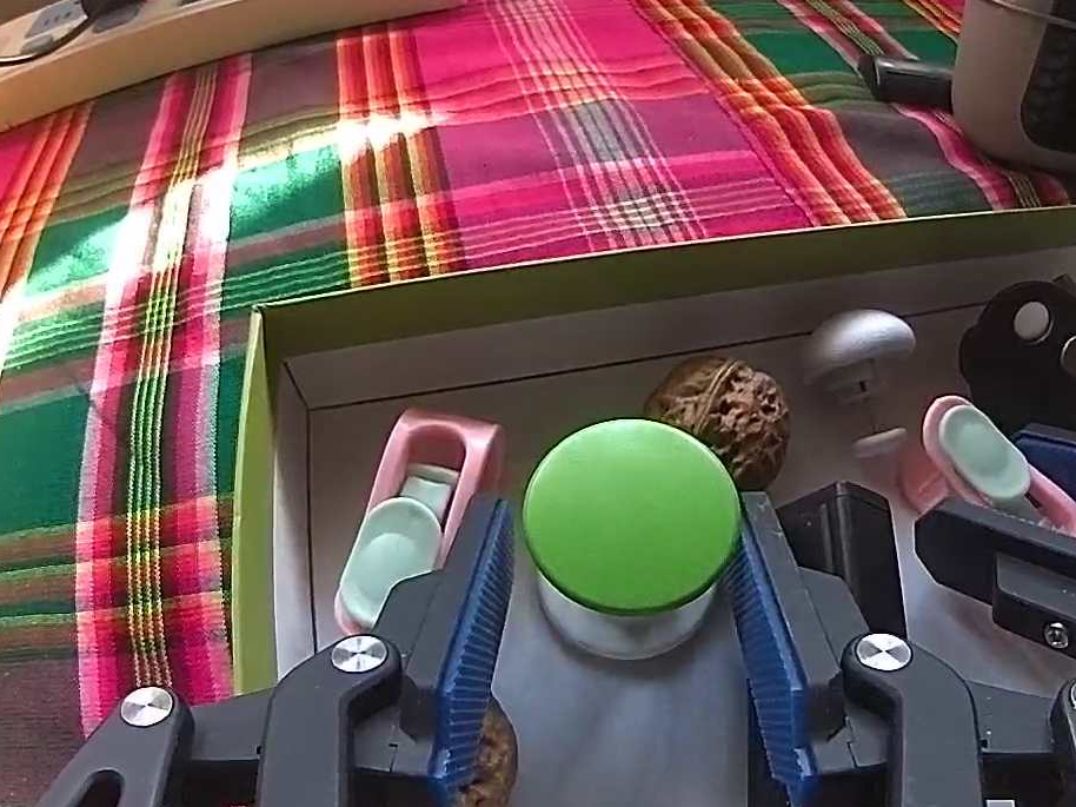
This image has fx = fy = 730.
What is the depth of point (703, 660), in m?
0.124
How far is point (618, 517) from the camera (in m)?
0.108
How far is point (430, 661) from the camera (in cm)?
7.7
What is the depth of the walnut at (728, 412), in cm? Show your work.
True size ~ 2.7 cm
Opposite edges: (673, 370), (784, 455)
Size in pixels = sqrt((784 - 673)**2 + (455 - 370)**2) = 140 px
Depth = focal length * true size / size in pixels = 730 * 2.7 / 140 = 14.1 cm
